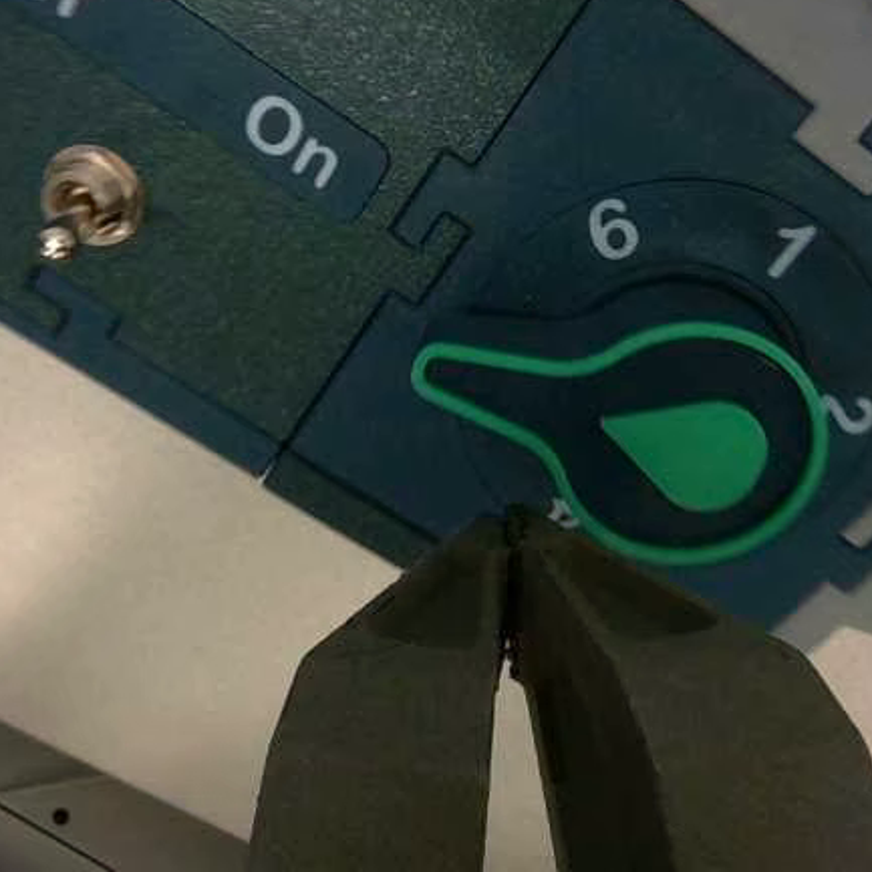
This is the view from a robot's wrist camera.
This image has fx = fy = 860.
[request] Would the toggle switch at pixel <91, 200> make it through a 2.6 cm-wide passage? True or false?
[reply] true
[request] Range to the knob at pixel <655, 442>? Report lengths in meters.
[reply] The depth is 0.13 m.
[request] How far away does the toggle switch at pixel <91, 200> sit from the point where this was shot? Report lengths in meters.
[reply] It's 0.14 m away.
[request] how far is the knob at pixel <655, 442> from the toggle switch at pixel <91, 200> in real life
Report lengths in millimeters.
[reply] It comes to 97 mm.
